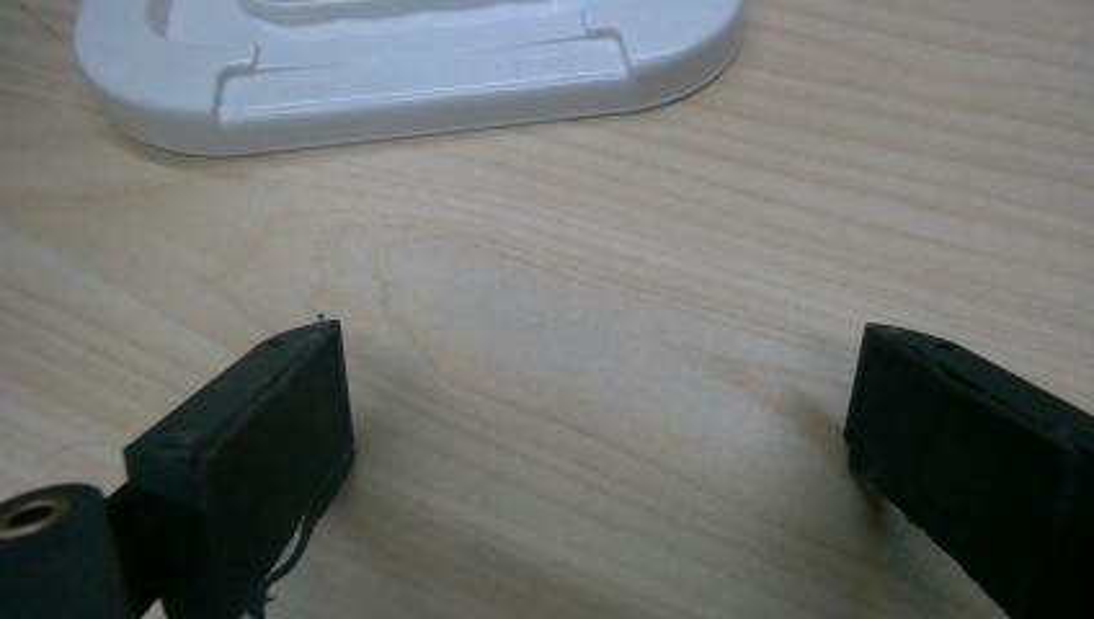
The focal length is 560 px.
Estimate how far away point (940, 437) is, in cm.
7.0
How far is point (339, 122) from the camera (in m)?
0.127
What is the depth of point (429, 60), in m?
0.132
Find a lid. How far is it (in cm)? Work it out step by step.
Pixel: (388, 65)
Opposite edges: (89, 77), (713, 77)
Apparent size = 713 − 89 = 624 px
True size ≈ 14.5 cm
Distance from the camera = focal length × true size ÷ apparent size = 560 × 14.5 ÷ 624 = 13.0 cm
